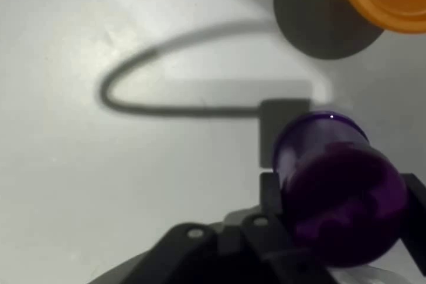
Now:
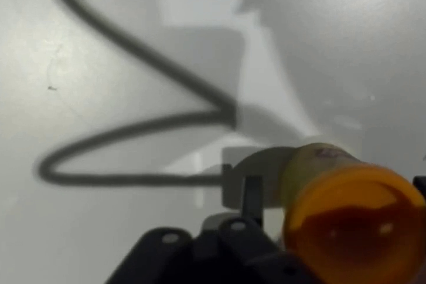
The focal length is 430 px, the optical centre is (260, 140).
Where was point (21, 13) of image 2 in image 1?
out of view
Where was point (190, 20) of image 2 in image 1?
out of view
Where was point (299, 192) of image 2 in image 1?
moved
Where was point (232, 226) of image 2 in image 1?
on the gripper
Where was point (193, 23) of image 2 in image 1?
out of view
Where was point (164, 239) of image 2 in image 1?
on the gripper
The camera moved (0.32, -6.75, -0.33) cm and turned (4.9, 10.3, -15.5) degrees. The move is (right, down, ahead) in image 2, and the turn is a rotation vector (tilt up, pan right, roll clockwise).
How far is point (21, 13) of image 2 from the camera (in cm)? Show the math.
Match in image 1: out of view, so can't triangulate
Depth by eye ~ 16.3 cm
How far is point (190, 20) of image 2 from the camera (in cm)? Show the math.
Match in image 1: out of view, so can't triangulate
Depth by eye ~ 17.1 cm
